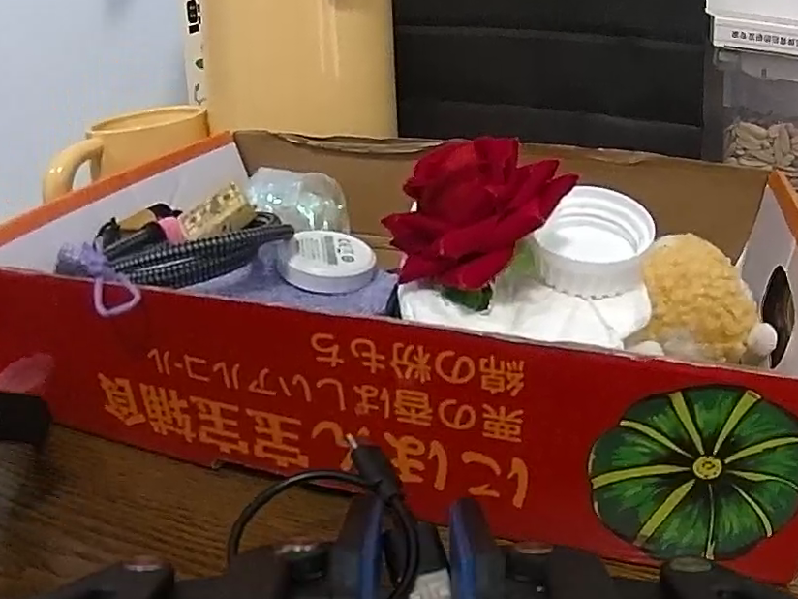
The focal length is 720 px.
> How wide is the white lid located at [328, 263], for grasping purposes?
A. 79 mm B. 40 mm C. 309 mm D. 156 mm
B. 40 mm
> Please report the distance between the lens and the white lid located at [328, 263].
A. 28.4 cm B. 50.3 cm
A. 28.4 cm
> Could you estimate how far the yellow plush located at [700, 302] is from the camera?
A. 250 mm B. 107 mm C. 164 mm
A. 250 mm
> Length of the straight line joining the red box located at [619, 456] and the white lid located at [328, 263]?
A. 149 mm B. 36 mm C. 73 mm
A. 149 mm
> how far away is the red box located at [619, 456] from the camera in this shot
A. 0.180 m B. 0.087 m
A. 0.180 m
